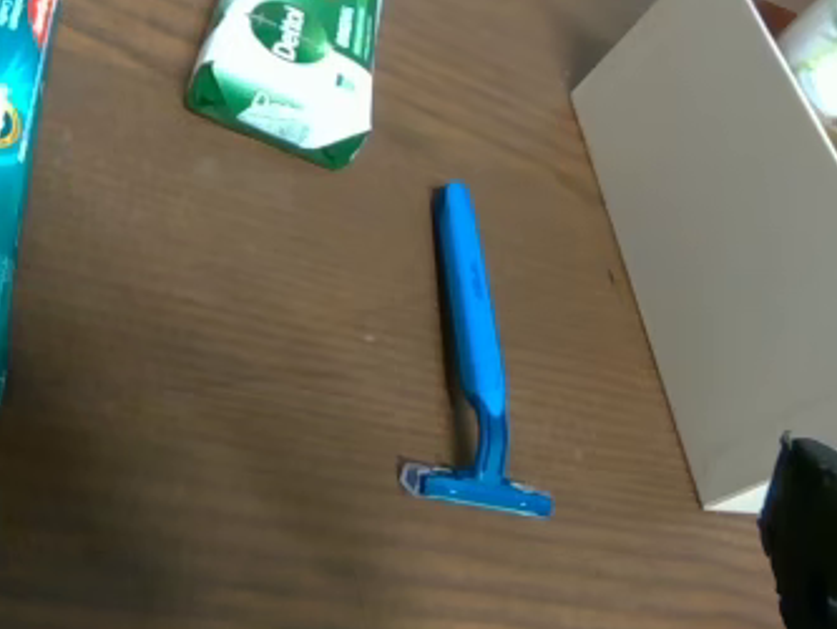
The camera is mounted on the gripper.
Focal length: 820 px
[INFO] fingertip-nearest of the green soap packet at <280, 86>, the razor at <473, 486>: The razor.
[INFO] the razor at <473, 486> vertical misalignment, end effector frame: 9.2 cm down.
